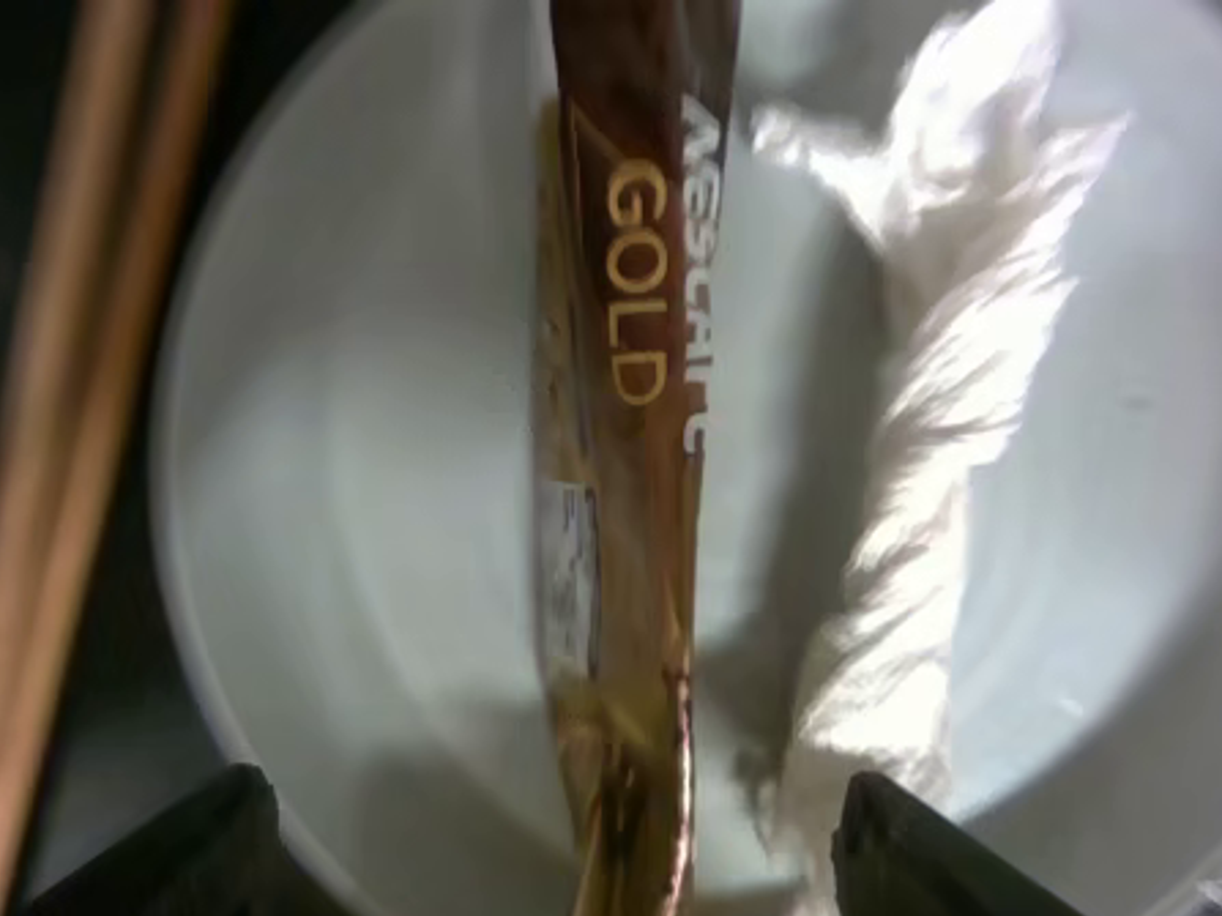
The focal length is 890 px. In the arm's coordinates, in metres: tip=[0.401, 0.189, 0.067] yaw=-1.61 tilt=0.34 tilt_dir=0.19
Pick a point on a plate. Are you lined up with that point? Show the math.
Plate: pixel (1193, 507)
Where the gripper would land: (577, 663)
Offset right in the image ~ 0.104 m
Offset up in the image ~ 0.027 m
Image right, in the arm's axes = (cos(yaw), sin(yaw)) = (cos(-1.61), sin(-1.61)) = (-0.039, -0.999)
Image up, in the arm's axes = (-sin(yaw), cos(yaw)) = (0.999, -0.039)
Move = offset right * image right + offset up * image up = 0.104 * (-0.039, -0.999) + 0.027 * (0.999, -0.039) = (0.023, -0.105) m
Target = tip + move = (0.401, 0.189) + (0.023, -0.105) = (0.424, 0.084) m
Length of the move = sqrt(0.023**2 + (-0.105)**2) = 0.107 m
Lined up (within 0.02 m)? 0.107 >= 0.02, so no
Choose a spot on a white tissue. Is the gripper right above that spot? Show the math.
White tissue: pixel (960, 190)
Where the gripper would land: (577, 663)
Offset right in the image ~ 0.062 m
Offset up in the image ~ 0.079 m
Image right, in the arm's axes = (cos(yaw), sin(yaw)) = (cos(-1.61), sin(-1.61)) = (-0.039, -0.999)
Image up, in the arm's axes = (-sin(yaw), cos(yaw)) = (0.999, -0.039)
Move = offset right * image right + offset up * image up = 0.062 * (-0.039, -0.999) + 0.079 * (0.999, -0.039) = (0.077, -0.065) m
Target = tip + move = (0.401, 0.189) + (0.077, -0.065) = (0.478, 0.124) m
Length of the move = sqrt(0.077**2 + (-0.065)**2) = 0.101 m
Lined up (within 0.02 m)? 0.101 >= 0.02, so no
